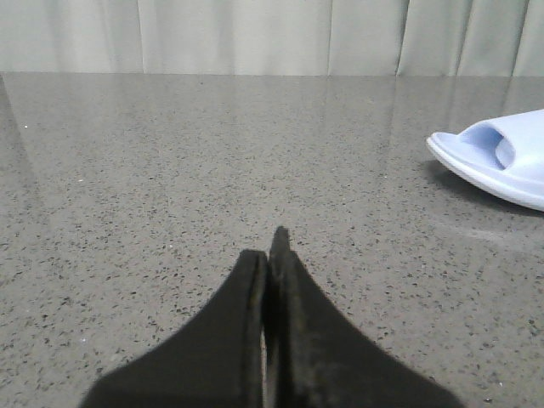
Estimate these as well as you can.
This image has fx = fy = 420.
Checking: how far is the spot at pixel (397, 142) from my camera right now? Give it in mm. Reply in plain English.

Seen from the camera, the spot at pixel (397, 142) lies at a depth of 427 mm.

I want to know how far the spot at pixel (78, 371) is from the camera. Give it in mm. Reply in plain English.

The range from the camera to the spot at pixel (78, 371) is 180 mm.

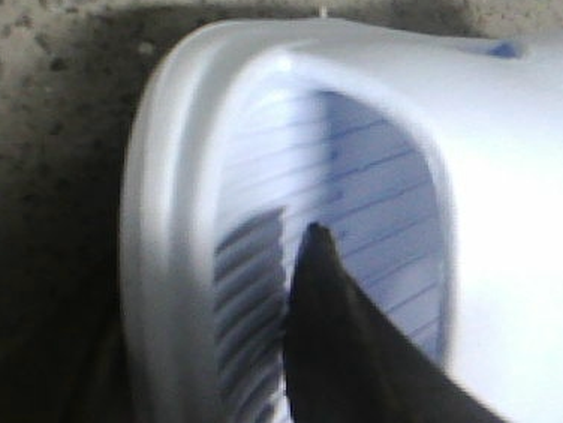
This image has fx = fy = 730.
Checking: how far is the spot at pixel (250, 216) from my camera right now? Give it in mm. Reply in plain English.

Seen from the camera, the spot at pixel (250, 216) lies at a depth of 127 mm.

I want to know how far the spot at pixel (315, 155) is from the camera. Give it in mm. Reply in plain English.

The range from the camera to the spot at pixel (315, 155) is 144 mm.

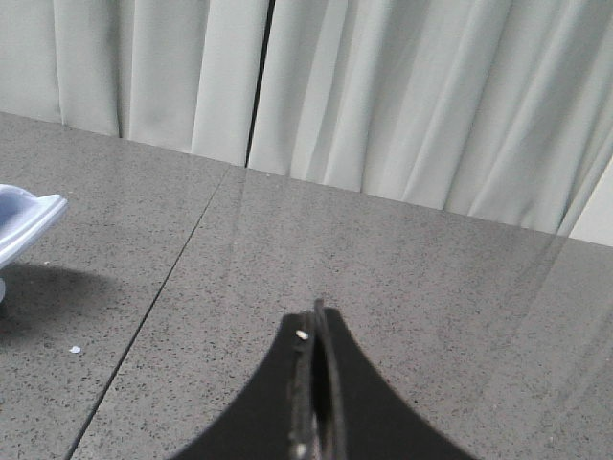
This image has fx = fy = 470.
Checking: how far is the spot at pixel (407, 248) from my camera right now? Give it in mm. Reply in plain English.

Seen from the camera, the spot at pixel (407, 248) lies at a depth of 626 mm.

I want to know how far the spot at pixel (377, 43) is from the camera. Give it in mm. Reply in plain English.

The range from the camera to the spot at pixel (377, 43) is 652 mm.

